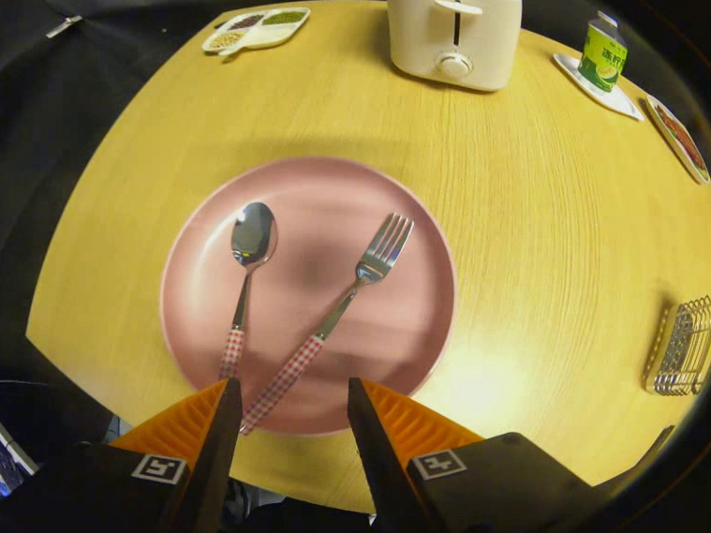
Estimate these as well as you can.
The fork at (x=344, y=306) is at a depth of eight inches.
The pink plate at (x=425, y=279) has a depth from the camera of eight inches.
Looking through the camera, the spoon at (x=244, y=282) is about eight inches away.
